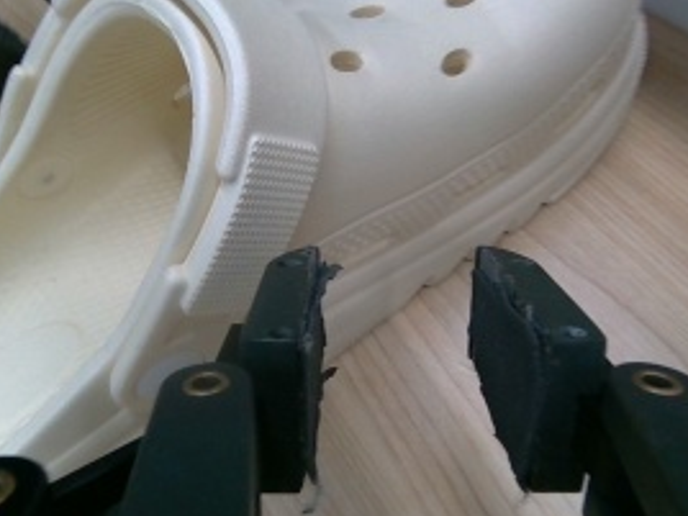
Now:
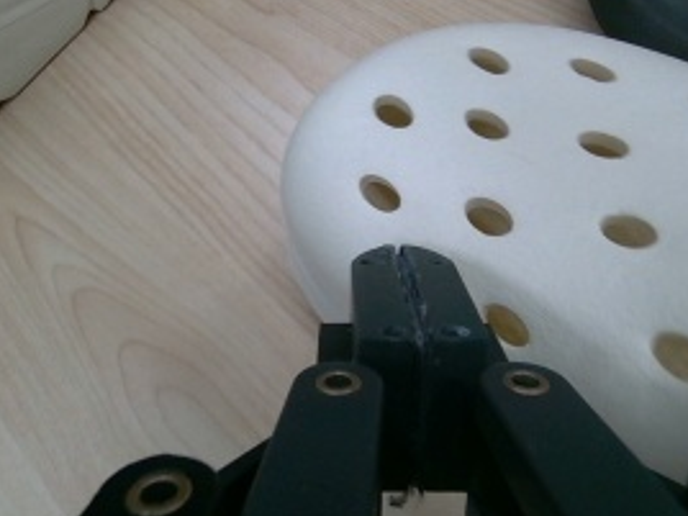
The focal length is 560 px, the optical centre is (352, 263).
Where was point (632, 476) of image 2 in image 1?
on the gripper
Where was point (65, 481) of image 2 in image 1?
out of view
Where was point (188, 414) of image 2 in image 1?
out of view
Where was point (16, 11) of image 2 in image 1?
[342, 307]
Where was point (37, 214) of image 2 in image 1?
out of view
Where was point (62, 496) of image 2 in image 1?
out of view
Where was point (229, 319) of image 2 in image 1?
out of view
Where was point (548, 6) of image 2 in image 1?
out of view
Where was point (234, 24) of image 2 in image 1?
hidden
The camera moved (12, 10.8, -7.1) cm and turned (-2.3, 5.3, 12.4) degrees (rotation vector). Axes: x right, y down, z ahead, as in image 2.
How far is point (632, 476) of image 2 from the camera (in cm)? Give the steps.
In image 1: it moves with the camera, so can't triangulate
Estimated depth ≈ 5.6 cm
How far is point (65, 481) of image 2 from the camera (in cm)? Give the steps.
In image 1: out of view, so can't triangulate
Estimated depth ≈ 17.5 cm
